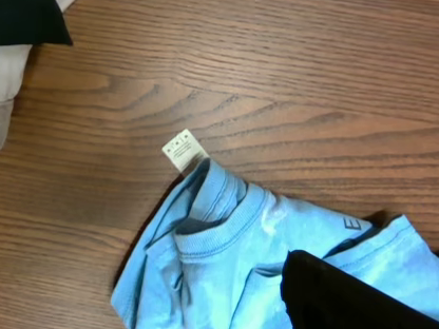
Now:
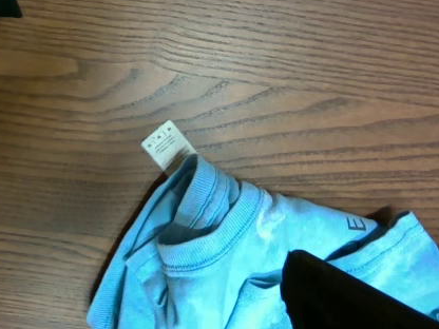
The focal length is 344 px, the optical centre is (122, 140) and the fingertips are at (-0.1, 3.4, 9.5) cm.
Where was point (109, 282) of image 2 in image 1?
[131, 268]
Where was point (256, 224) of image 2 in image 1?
[261, 219]
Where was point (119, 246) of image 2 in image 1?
[141, 237]
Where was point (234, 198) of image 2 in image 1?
[241, 196]
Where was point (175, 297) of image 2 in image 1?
[189, 280]
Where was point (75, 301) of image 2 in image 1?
[100, 285]
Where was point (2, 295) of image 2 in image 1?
[37, 278]
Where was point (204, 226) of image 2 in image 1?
[214, 219]
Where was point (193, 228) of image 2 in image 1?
[205, 221]
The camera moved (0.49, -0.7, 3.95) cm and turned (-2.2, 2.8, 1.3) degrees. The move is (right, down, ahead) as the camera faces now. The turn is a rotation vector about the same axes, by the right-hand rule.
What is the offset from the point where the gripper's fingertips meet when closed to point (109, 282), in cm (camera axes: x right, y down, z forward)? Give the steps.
In image 1: (131, 268)
Lens distortion: small
With the camera's turn undone = (131, 268) rotated by (2.2, -2.8, -1.3) degrees = (117, 253)
Parallax in y = 253 - 282 = -29 px
Pixels from centre = 253 - 140 = 113 px
Depth = (focal length * move down - pixels from centre * move ahead) / parallax = (344 * (-0.7) - 113 * 3.95) / (-29) = (-240.8 - 446.35) / (-29) = -687.15 / (-29) = 23.7 cm
Right of the camera = (x - centre x) * depth / focal length = (109 - 122) * 23.7 / 344 = -0.9 cm
Down from the camera = (y - centre y) * depth / focal length = (282 - 140) * 23.7 / 344 = 9.8 cm
From the fingertips = (right, down, depth) - fingertips = (-0.9, 9.8, 23.7) - (-0.1, 3.4, 9.5) = (-0.8, 6.4, 14.2) cm
Would closing now pinch that exact spot? no
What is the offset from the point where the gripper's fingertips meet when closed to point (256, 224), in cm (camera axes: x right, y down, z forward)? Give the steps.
In image 1: (261, 219)
Lens distortion: small
With the camera's turn undone = (261, 219) rotated by (2.2, -2.8, -1.3) degrees = (242, 201)
Parallax in y = 201 - 224 = -23 px
Pixels from centre = 201 - 140 = 61 px
Depth = (focal length * move down - pixels from centre * move ahead) / parallax = (344 * (-0.7) - 61 * 3.95) / (-23) = (-240.8 - 240.95) / (-23) = -481.75 / (-23) = 20.9 cm
Right of the camera = (x - centre x) * depth / focal length = (256 - 122) * 20.9 / 344 = 8.1 cm
Down from the camera = (y - centre y) * depth / focal length = (224 - 140) * 20.9 / 344 = 5.1 cm
From the fingertips = (right, down, depth) - fingertips = (8.1, 5.1, 20.9) - (-0.1, 3.4, 9.5) = (8.2, 1.7, 11.4) cm
Would closing now pinch that exact spot? no
